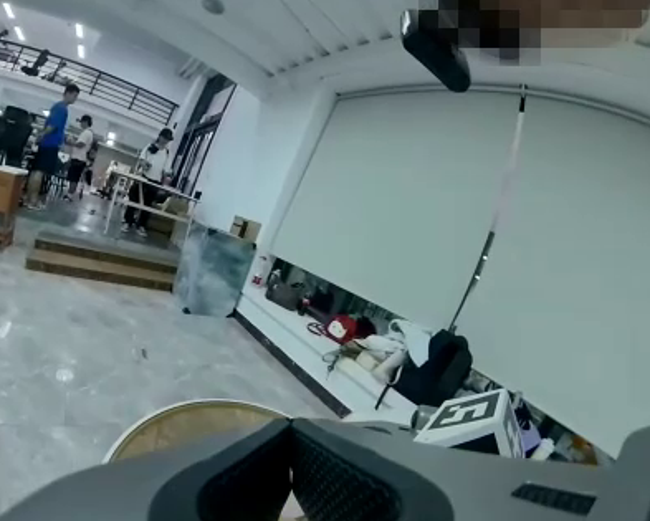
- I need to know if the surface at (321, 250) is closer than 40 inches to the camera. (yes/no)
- no
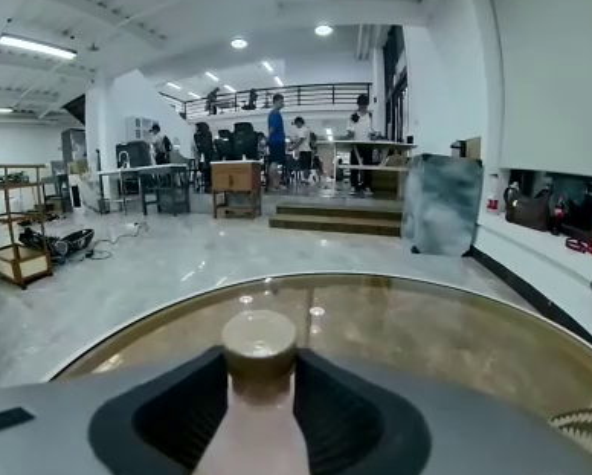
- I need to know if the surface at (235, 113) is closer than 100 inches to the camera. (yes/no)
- no
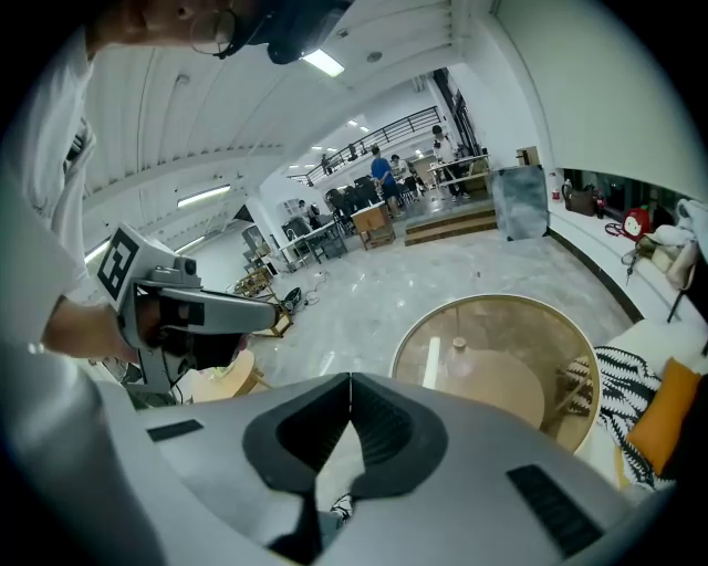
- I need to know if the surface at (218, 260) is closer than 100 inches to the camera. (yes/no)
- no
